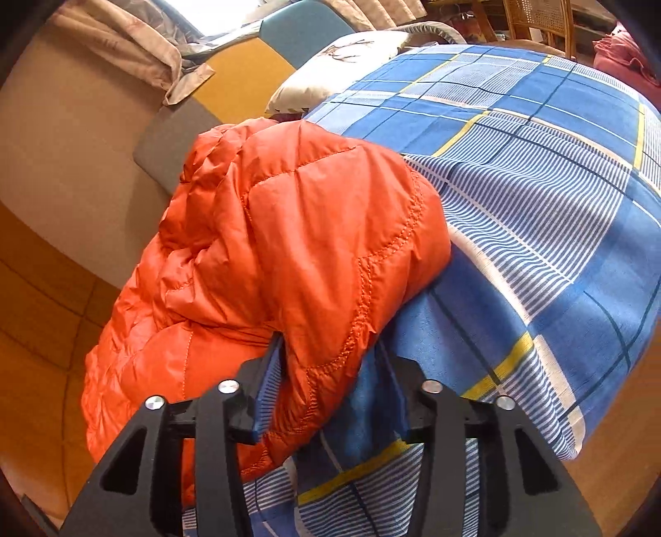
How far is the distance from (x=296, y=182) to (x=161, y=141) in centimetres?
111.3

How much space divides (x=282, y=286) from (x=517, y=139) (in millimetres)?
199

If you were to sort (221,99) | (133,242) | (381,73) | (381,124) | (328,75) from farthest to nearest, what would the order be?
(133,242), (221,99), (328,75), (381,73), (381,124)

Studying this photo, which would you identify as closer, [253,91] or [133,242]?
[253,91]

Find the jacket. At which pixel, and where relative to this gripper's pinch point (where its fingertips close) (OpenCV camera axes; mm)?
[297,248], offset (-14, -48, -32)

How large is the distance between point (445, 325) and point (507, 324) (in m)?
0.032

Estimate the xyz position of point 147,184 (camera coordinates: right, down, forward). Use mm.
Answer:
(-1034, -518, 1093)

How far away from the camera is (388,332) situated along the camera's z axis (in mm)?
131

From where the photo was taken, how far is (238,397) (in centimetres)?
7.1

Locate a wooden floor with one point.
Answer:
(37, 314)

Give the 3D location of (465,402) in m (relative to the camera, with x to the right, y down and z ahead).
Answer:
(0.045, 0.042, 0.070)

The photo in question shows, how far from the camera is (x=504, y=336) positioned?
0.302 feet

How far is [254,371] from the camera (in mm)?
86

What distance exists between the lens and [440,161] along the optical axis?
6.15 inches

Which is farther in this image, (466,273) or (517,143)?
(517,143)

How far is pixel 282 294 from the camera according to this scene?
0.323 feet

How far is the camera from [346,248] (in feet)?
0.316

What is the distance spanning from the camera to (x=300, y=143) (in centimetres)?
11.2

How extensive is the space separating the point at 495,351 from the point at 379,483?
0.084m
